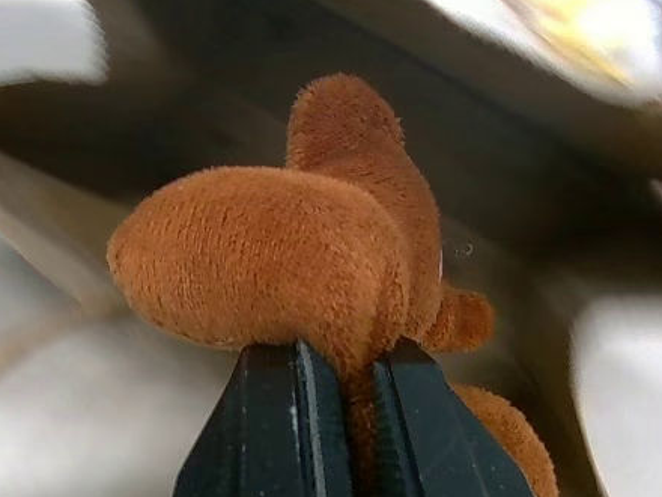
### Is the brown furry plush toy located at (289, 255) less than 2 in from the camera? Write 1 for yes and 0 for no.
0

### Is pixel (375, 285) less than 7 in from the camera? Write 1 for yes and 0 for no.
1

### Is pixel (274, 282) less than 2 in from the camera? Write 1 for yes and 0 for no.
0

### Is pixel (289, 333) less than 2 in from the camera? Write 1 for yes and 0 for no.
0

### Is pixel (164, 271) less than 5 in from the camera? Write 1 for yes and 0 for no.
1

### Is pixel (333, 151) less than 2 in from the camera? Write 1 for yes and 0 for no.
0

